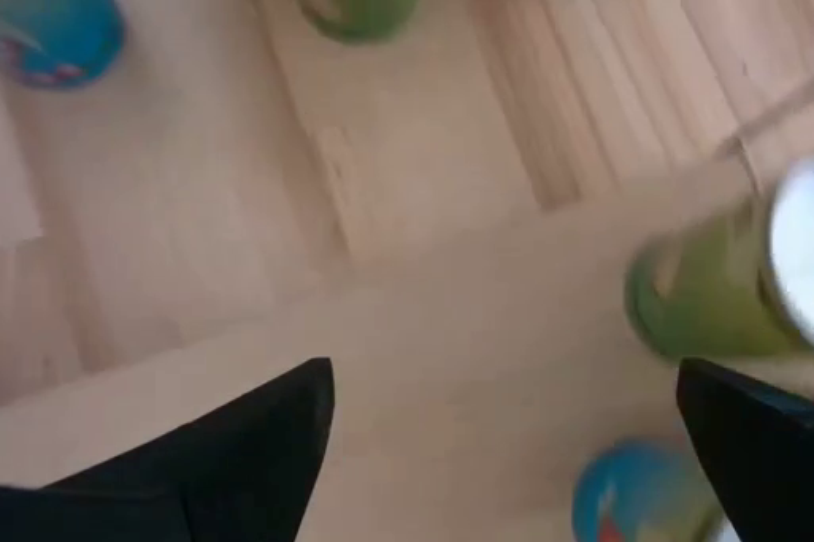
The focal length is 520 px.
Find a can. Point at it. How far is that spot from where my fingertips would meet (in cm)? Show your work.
Where the fingertips would meet: pixel (516, 377), depth ≈ 10.9 cm
Can: pixel (813, 274), depth ≈ 15.5 cm
Ahead = object depth − fingertip depth = 15.5 − 10.9 = 4.6 cm
Right of the fingertips ≈ 9.5 cm
Down from the fingertips ≈ -2.3 cm
Distance = √(ahead² + right² + down²) = √(4.6² + 9.5² + (-2.3)²) = 10.8 cm
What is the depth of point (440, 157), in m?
0.293
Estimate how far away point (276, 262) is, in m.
0.272
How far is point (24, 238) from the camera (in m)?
0.256
